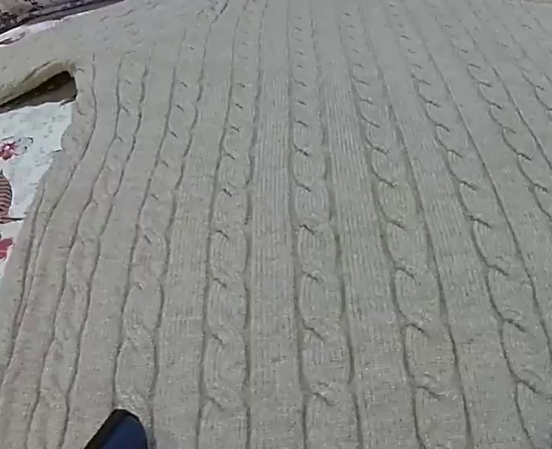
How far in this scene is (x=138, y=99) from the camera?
22.3cm

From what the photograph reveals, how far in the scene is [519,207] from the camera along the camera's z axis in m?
0.146

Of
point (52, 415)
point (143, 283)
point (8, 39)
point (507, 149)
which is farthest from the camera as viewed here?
point (8, 39)

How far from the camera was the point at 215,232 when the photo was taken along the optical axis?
155 millimetres

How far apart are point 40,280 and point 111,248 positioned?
0.026m

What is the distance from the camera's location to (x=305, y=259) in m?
0.142

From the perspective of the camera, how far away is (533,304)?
0.393ft

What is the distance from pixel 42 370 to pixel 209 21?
0.778 feet

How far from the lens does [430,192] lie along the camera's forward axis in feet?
0.510

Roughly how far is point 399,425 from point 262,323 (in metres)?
0.044

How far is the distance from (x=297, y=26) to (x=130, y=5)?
0.499 ft

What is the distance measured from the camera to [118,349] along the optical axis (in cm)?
12.9

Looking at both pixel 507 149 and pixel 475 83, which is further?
pixel 475 83

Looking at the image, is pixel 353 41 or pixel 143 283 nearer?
pixel 143 283

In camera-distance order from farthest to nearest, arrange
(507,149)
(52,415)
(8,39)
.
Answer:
(8,39) → (507,149) → (52,415)

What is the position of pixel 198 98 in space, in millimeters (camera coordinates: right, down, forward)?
(-36, -57, 218)

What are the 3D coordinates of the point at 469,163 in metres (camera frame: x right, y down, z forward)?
(0.067, -0.023, 0.165)

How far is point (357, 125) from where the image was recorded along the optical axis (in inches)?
7.38

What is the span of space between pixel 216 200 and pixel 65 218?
0.186 ft

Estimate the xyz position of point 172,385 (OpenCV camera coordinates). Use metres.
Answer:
(-0.027, 0.039, 0.119)

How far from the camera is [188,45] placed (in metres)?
0.267

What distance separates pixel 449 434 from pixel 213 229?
0.305ft

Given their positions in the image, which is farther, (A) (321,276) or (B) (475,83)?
(B) (475,83)
